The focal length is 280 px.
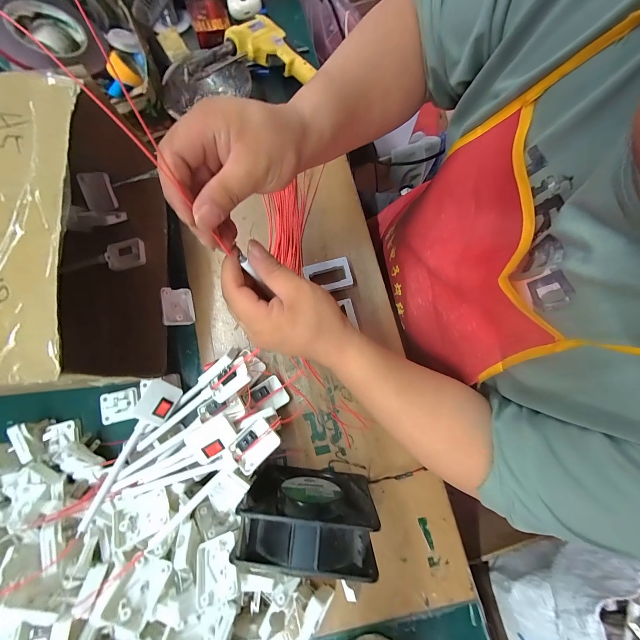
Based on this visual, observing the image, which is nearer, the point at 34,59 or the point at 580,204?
the point at 580,204

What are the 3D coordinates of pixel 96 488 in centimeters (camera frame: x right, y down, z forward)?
(-23.8, 17.9, 29.9)

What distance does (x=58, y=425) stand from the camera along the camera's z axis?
1.155 feet

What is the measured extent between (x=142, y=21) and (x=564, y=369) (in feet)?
2.251

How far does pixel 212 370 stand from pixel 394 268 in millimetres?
278

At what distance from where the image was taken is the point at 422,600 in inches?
12.24

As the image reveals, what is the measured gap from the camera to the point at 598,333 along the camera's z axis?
0.611 feet

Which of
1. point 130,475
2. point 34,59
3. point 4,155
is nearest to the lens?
point 4,155

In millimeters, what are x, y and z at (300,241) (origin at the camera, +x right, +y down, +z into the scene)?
(-27, -109, 393)

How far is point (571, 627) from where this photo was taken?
0.287 metres

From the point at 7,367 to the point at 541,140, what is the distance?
428 millimetres

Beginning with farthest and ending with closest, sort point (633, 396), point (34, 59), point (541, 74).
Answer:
point (34, 59) > point (541, 74) > point (633, 396)

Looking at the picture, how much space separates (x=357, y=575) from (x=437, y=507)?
158 millimetres

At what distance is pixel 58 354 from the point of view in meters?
0.219

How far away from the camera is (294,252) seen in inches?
15.28

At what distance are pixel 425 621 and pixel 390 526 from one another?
0.102m

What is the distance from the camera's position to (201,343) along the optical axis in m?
0.375

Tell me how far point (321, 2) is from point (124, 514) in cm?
80.0

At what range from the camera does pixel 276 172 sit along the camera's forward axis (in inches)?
8.33

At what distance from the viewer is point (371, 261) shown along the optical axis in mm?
387

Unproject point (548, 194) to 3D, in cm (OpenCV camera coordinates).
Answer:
(17.4, -9.5, 21.4)

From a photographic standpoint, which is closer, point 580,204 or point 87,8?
point 580,204

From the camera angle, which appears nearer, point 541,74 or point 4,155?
point 541,74
